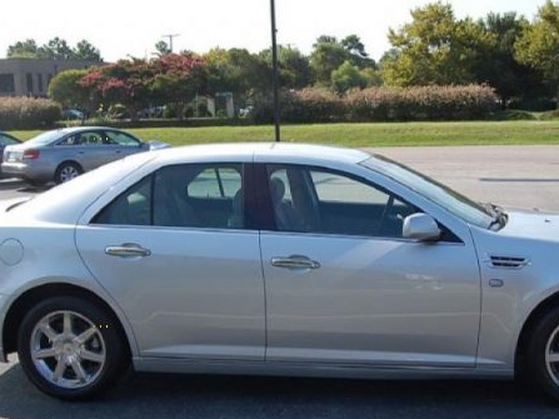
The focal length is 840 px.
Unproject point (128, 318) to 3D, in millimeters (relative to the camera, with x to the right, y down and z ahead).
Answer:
(-899, 650, 5080)

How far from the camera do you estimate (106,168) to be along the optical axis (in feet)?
18.5

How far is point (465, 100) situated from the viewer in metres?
49.9

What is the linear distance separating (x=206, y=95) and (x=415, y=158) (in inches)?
1364

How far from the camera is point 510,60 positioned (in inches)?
2615

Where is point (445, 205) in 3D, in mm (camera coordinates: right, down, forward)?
(1004, -24, 5051)

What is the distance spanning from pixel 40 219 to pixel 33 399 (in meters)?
1.13

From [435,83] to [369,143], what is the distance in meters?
30.0

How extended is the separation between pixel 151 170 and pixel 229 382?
1477 millimetres

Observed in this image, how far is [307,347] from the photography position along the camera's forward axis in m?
4.93

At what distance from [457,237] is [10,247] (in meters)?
2.68

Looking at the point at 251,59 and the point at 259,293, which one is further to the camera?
the point at 251,59

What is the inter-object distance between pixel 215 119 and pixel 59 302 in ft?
158

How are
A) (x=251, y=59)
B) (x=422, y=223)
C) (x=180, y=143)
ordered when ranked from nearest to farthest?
(x=422, y=223), (x=180, y=143), (x=251, y=59)

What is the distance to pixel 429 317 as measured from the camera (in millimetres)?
4759

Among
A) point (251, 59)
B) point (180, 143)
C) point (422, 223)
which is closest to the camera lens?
point (422, 223)

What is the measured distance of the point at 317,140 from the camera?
35.1 meters

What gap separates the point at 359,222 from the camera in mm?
5015

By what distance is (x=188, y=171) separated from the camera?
17.3 ft

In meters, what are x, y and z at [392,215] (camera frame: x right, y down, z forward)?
(0.67, 0.04, 5.01)

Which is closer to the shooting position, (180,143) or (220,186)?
(220,186)

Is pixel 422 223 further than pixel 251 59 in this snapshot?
No

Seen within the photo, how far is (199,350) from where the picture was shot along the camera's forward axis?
5.05 m
